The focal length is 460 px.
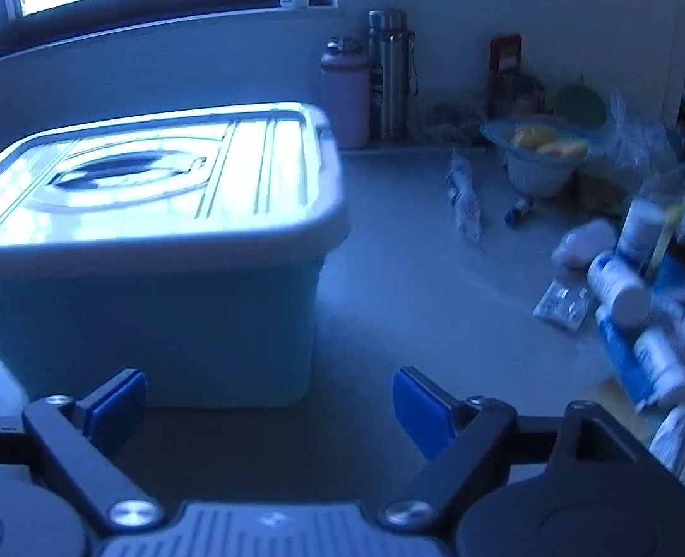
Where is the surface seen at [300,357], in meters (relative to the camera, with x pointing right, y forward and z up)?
(-0.029, 0.331, -0.056)

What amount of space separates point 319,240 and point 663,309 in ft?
1.336

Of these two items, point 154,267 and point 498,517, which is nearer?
point 498,517

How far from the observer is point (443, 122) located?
80.7cm

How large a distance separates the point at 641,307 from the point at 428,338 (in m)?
0.220

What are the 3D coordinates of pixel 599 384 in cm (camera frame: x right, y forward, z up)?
(23.4, 37.2, -9.5)

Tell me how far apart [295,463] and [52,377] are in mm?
205

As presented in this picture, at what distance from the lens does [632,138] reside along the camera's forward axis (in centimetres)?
59.7

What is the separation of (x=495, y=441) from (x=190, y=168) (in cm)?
29.2

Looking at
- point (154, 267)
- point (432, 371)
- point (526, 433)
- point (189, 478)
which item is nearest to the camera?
point (526, 433)

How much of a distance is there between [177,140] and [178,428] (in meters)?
0.236

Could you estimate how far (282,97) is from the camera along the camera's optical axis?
822mm

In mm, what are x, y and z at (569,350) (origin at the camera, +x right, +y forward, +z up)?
(223, 419, -70)

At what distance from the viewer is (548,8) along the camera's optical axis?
0.743m

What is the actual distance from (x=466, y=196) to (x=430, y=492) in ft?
1.848

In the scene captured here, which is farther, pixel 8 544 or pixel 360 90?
pixel 360 90

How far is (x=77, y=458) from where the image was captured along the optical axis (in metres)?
0.064

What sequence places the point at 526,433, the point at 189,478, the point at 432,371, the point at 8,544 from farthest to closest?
the point at 432,371
the point at 189,478
the point at 526,433
the point at 8,544

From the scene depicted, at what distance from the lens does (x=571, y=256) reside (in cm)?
50.4

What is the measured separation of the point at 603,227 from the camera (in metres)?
0.519

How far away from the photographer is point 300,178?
298 mm

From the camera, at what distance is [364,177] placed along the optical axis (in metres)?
0.700
